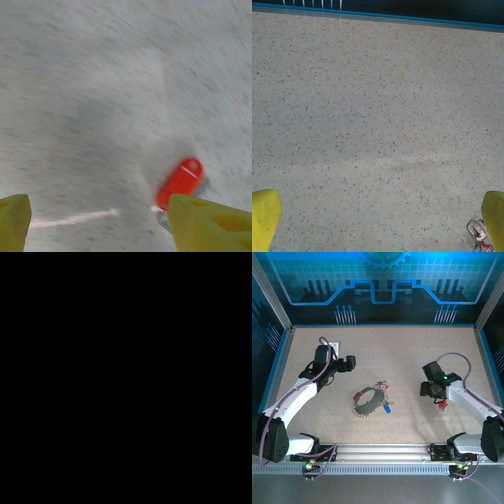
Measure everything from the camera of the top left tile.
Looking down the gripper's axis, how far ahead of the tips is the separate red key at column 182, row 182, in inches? 2.3in
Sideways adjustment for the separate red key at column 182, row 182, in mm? 67mm right
